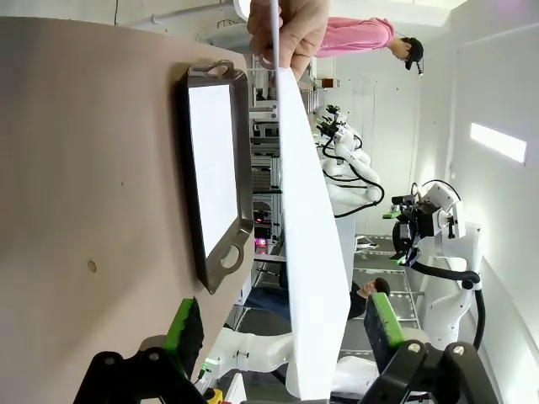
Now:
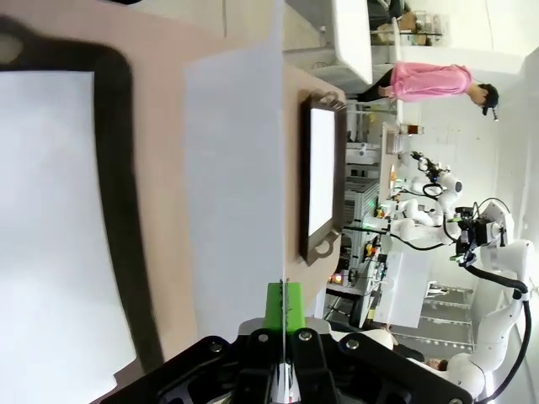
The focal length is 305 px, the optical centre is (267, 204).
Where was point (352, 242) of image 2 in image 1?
[271, 210]
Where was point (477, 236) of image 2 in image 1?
[420, 228]
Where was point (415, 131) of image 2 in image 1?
[330, 85]
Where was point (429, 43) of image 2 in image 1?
out of view
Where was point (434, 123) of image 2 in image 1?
[349, 75]
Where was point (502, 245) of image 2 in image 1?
[451, 236]
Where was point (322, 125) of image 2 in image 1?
[212, 106]
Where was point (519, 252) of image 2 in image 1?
[469, 239]
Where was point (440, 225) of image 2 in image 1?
[365, 185]
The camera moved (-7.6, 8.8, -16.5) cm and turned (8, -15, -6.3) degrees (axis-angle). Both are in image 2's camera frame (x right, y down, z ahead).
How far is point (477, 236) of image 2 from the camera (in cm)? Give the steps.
In image 1: (420, 228)
Lens distortion: too large to triangulate
Estimated depth ≈ 64.0 cm
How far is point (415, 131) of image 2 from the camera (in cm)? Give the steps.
In image 1: (330, 85)
Lens distortion: too large to triangulate
Estimated depth ≈ 400.8 cm
